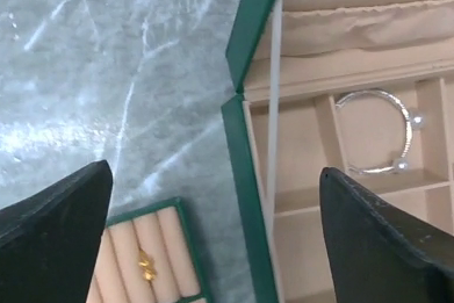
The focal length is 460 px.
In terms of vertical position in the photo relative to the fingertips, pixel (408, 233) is further down.
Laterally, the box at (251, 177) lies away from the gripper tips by 17 mm right.
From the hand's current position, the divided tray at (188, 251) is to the left.
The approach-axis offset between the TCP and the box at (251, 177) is 75 mm.
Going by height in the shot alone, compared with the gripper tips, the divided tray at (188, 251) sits lower.
